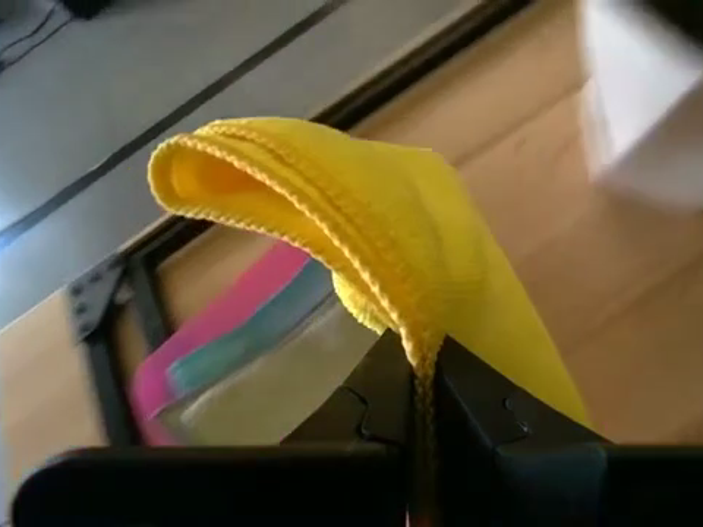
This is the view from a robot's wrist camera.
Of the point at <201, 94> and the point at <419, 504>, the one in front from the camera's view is the point at <419, 504>.
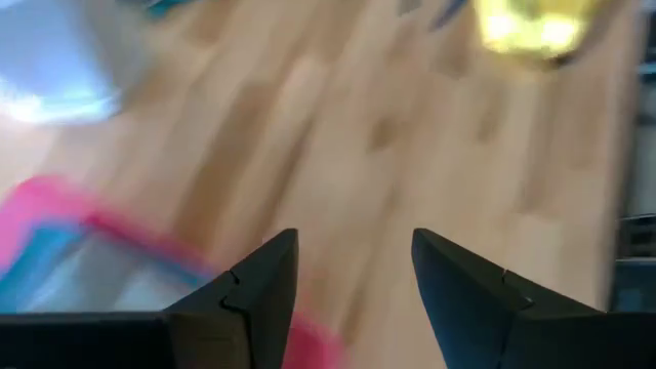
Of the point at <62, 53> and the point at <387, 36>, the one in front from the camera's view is the point at <62, 53>.
